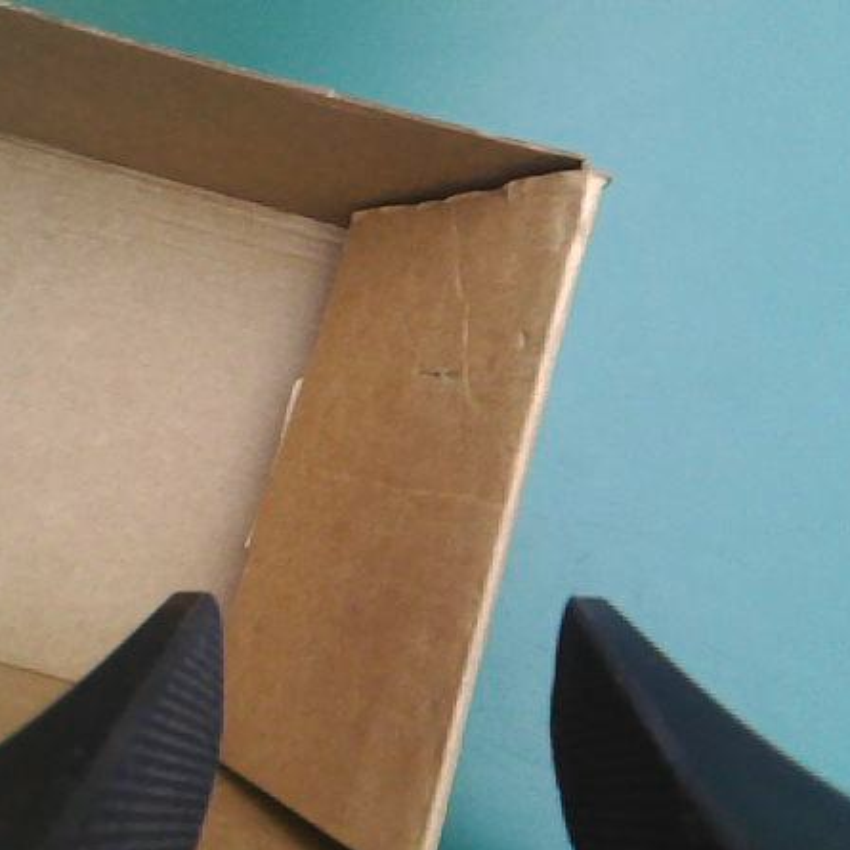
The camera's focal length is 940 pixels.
Before grasping, in my camera's picture, do I need to go up or down to point straight at the cut brown cardboard box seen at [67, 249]? Reply in plain English. Up, as the camera sees it.
How far is the cut brown cardboard box laterally from where the fingertips are? Reply in plain English. Just about 110 millimetres left.
How far is it, along the gripper's heading, from the fingertips to the cut brown cardboard box? Reply in plain English. Approx. 224 millimetres.
